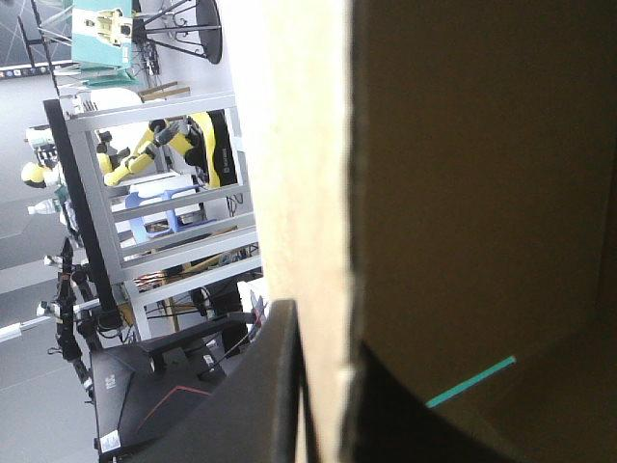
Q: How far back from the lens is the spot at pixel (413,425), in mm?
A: Somewhere near 66 mm.
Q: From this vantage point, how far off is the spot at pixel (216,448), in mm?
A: The spot at pixel (216,448) sits about 60 mm away.
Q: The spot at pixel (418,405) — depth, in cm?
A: Maybe 7.2 cm.
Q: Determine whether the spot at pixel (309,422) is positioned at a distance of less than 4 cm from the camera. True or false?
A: false
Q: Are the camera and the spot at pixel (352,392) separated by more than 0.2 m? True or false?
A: false
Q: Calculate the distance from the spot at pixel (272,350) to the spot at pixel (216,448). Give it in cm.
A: Estimated: 3.0 cm.
